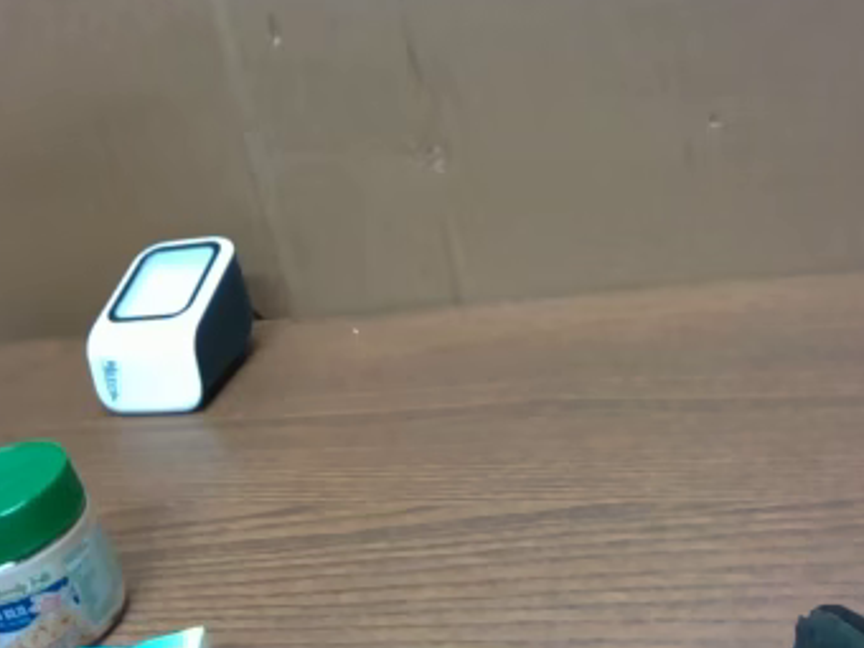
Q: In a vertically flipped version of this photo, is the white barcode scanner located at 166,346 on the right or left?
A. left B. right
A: A. left
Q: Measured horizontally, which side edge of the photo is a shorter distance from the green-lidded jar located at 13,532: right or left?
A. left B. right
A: A. left
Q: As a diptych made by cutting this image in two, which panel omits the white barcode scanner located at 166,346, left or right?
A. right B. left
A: A. right
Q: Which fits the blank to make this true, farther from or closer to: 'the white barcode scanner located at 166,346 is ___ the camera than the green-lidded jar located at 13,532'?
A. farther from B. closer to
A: A. farther from
